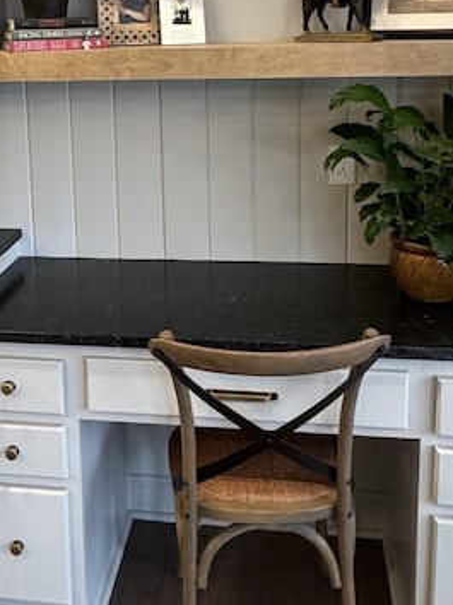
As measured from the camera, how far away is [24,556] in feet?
6.85

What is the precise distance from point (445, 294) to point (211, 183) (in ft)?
2.24

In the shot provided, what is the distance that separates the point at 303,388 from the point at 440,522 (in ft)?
1.40

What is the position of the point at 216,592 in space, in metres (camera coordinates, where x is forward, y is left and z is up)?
(2.38, 0.04, -0.76)

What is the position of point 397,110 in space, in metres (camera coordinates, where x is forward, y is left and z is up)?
(1.85, -0.39, 0.44)

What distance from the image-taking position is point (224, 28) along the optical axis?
6.97ft

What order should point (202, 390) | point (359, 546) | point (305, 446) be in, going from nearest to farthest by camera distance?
point (202, 390) < point (305, 446) < point (359, 546)

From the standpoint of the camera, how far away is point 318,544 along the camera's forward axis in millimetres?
1889

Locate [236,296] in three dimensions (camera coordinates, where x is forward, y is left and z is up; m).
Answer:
(2.10, -0.02, 0.02)

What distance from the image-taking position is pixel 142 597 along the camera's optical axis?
7.66ft

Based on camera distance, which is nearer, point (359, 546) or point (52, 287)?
point (52, 287)

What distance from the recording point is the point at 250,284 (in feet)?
7.15

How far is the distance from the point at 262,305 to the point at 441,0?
876 mm

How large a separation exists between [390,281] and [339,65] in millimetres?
609

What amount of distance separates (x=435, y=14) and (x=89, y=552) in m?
1.59

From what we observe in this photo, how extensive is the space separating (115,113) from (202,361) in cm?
92

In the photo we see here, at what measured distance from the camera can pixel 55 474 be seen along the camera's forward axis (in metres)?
2.01

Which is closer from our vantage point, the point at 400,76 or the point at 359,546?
the point at 400,76

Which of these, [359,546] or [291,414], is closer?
[291,414]

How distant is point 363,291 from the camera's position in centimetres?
214

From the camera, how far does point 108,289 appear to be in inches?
84.6

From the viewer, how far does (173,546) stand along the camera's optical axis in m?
2.55

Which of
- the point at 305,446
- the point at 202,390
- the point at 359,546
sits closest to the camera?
the point at 202,390
